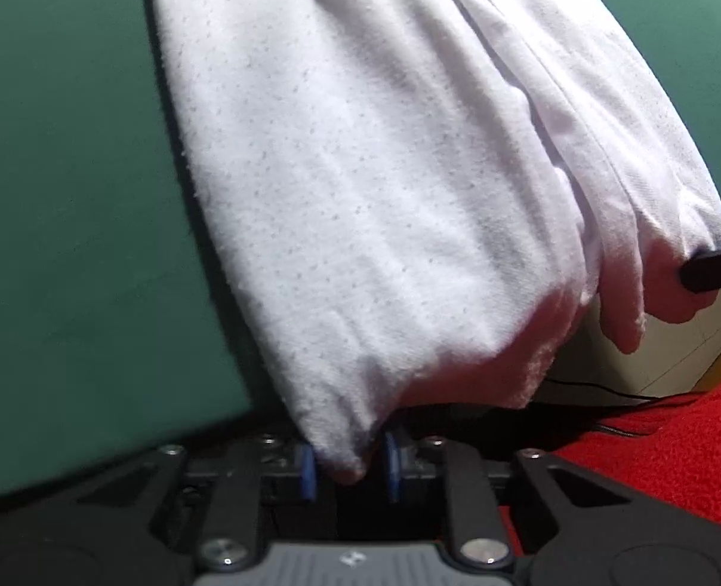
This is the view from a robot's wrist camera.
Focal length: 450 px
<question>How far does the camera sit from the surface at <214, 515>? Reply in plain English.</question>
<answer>That's 6.7 centimetres.</answer>
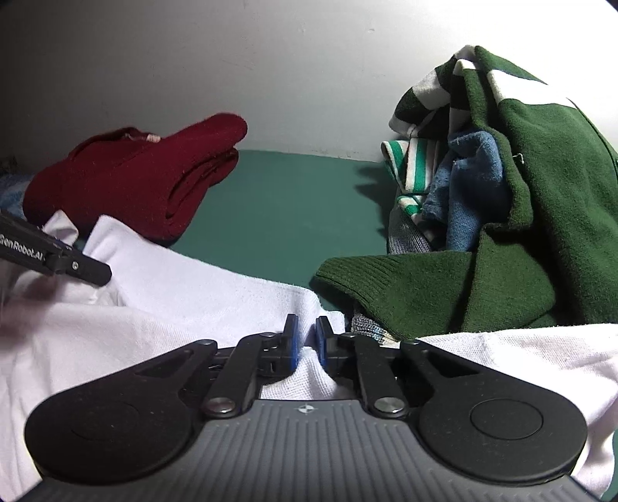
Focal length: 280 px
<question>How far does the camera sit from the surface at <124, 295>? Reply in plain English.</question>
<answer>That's 16.8 centimetres.</answer>
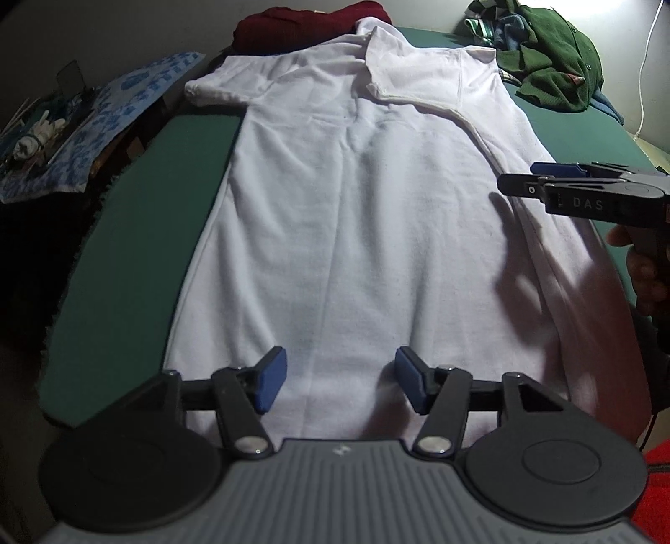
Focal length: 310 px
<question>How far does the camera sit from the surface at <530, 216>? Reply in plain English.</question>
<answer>That's 22.2 centimetres.</answer>
